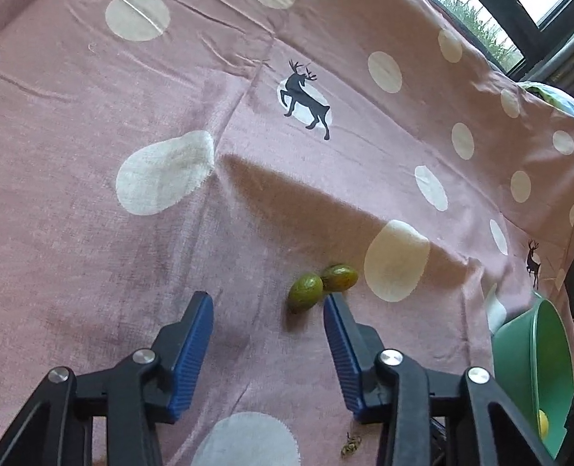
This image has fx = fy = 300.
**For the surface at (289, 116) and the surface at (336, 194), which is farther from the camera?**
the surface at (289, 116)

**What's the z-distance of the surface at (231, 120) from the camera, in cm? A rough figure will do.**
21 centimetres

**Which is closest to the camera between the surface at (339, 256) and the surface at (395, 59)?**
the surface at (339, 256)

**How far is the surface at (168, 399) from me, looking through this camera, in cm? A rough figure will do.**
6 centimetres

